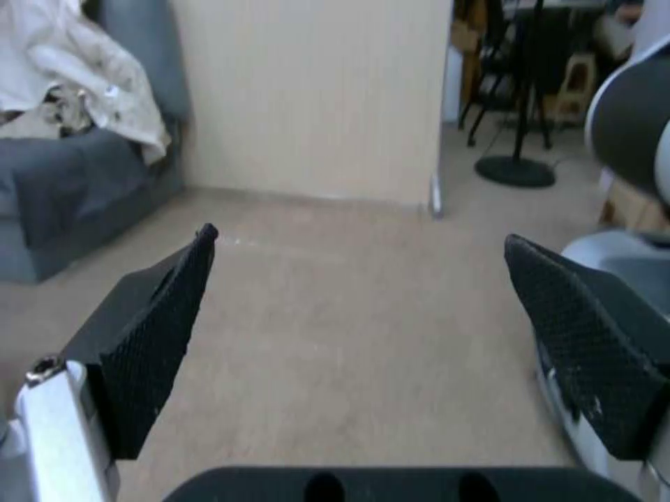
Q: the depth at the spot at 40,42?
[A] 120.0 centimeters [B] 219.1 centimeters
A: [A]
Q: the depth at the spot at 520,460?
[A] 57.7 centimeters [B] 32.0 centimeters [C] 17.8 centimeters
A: [A]
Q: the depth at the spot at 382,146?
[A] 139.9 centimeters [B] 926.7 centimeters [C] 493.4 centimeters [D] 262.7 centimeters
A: [A]
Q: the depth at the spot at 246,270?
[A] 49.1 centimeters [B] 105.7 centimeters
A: [B]
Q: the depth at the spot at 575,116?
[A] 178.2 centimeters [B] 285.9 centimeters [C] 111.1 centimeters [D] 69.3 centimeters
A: [B]
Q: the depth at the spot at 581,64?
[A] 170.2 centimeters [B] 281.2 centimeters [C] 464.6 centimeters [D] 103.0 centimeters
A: [B]
